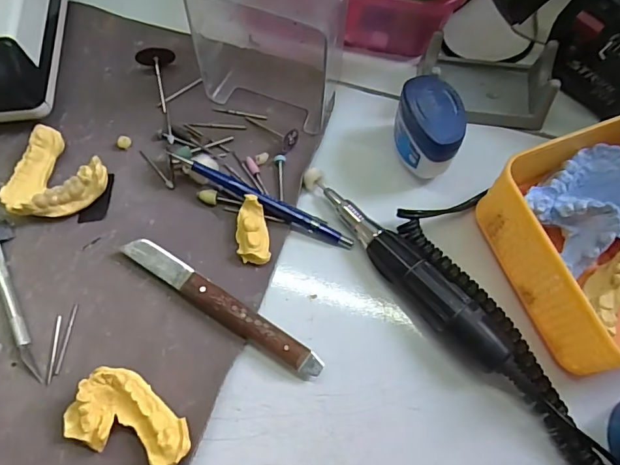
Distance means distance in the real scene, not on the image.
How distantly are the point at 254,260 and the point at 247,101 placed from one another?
0.135 m

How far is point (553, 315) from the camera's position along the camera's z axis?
0.263 metres

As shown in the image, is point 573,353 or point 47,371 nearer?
point 573,353

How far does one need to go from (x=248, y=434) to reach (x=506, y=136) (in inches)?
11.06

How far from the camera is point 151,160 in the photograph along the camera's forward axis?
340 mm

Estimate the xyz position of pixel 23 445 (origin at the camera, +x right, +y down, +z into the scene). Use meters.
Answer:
(-0.169, 0.125, 0.269)

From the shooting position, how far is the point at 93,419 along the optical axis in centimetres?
26.2

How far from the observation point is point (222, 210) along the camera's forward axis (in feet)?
1.067

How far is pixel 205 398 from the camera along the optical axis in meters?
0.273

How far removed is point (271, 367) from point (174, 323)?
6.9 centimetres

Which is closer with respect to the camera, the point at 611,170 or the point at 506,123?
the point at 611,170

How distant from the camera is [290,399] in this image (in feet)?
0.914

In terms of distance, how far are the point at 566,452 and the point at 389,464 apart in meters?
0.102

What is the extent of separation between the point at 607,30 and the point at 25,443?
0.452 metres

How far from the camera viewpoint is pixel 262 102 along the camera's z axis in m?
0.358

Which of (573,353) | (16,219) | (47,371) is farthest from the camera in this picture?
(16,219)

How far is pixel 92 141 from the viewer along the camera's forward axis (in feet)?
1.134

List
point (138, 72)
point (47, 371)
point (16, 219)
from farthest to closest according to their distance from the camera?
point (138, 72), point (16, 219), point (47, 371)

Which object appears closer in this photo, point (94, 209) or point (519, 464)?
point (519, 464)

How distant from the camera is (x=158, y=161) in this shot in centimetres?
33.7

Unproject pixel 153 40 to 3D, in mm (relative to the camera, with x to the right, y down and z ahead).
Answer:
(-130, -160, 384)

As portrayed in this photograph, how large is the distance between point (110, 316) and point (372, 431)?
0.181 m

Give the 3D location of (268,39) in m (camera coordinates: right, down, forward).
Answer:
(-0.033, -0.154, 0.367)
